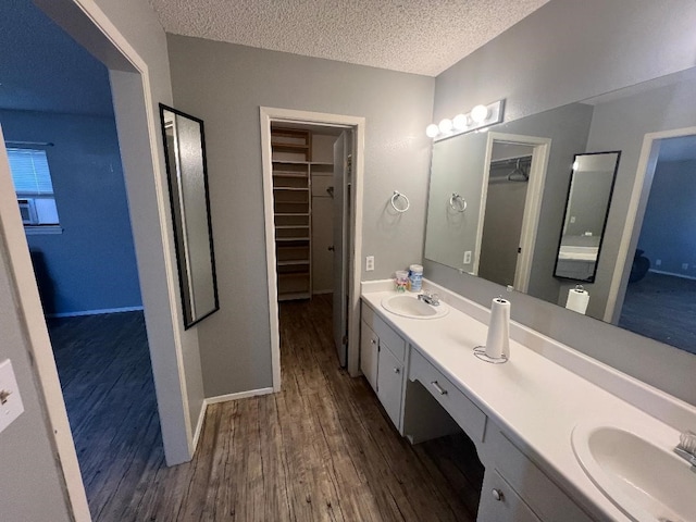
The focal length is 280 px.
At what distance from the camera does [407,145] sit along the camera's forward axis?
2.12 meters

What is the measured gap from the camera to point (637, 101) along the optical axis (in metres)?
1.03

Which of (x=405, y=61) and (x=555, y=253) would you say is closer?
(x=555, y=253)

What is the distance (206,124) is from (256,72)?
0.46 meters

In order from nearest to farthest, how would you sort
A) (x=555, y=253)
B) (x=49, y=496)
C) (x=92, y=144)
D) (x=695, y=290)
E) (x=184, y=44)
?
1. (x=49, y=496)
2. (x=695, y=290)
3. (x=555, y=253)
4. (x=184, y=44)
5. (x=92, y=144)

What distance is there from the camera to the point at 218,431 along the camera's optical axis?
1.85 m

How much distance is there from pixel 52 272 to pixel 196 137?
11.0 feet

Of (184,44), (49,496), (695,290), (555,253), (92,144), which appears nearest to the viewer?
(49,496)

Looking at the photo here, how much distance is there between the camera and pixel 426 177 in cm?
221

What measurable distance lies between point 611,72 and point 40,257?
17.3ft

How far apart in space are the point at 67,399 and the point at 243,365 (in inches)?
52.9

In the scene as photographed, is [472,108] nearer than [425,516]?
No

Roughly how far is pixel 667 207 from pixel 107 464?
2920 mm

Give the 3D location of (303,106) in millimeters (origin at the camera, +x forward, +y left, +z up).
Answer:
(1868, 298, 1048)

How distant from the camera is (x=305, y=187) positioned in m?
4.06

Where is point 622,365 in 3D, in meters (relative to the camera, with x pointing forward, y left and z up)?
(1.09, -1.09, -0.42)

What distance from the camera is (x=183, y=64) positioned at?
5.34 ft

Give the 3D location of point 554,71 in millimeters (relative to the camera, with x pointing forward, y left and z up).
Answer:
(1319, -984, 906)

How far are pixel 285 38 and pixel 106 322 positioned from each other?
3.75 m

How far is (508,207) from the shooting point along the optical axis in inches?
62.6

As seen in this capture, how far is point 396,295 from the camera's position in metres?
2.19

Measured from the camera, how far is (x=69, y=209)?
3320mm
